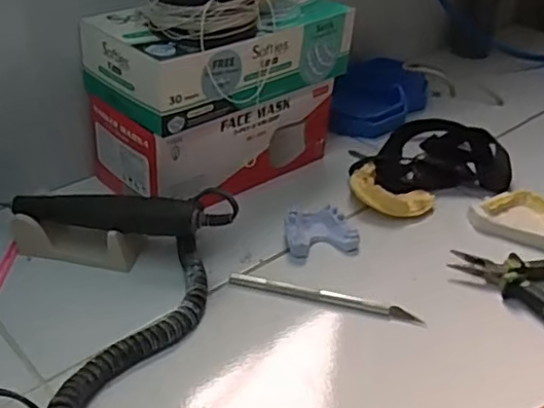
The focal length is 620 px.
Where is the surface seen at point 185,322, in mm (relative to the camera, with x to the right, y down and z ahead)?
(-57, 78, 406)

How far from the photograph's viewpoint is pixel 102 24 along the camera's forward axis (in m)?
0.469

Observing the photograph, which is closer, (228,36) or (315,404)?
(228,36)

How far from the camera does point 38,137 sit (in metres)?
0.562

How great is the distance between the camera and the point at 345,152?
2.037 feet

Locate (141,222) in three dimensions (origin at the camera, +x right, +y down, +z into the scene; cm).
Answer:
(-9.5, 1.3, 44.5)

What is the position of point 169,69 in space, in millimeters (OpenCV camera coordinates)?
(-72, -94, 428)

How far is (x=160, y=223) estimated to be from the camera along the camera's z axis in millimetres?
446

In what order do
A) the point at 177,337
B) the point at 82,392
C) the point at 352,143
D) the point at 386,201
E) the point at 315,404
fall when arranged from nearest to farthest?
the point at 82,392 < the point at 177,337 < the point at 386,201 < the point at 352,143 < the point at 315,404

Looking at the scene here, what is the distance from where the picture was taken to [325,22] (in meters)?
0.514

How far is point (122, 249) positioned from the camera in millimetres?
449

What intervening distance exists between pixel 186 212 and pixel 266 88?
13.1cm

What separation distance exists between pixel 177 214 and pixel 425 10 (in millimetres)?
575

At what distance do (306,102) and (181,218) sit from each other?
0.177 meters

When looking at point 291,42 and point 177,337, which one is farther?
point 291,42

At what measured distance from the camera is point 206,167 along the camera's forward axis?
50.2cm

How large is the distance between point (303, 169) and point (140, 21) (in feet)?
0.706

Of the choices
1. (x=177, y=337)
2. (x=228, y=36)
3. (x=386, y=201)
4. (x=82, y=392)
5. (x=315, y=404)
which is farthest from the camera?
(x=315, y=404)

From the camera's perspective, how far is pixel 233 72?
467mm

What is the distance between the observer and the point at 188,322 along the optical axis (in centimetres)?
40.7

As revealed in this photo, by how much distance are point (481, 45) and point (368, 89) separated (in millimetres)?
257

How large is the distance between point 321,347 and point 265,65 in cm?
46.1

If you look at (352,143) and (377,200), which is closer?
(377,200)
